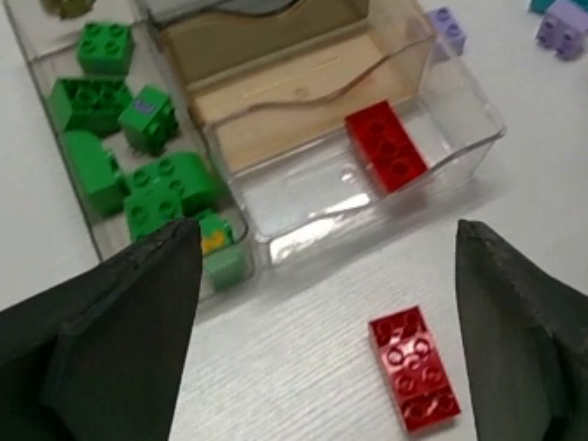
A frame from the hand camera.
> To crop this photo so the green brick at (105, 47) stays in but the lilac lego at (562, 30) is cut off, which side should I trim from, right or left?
Right
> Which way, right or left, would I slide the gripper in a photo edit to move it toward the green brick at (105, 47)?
Left
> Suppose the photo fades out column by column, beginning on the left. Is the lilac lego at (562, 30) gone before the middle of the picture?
No
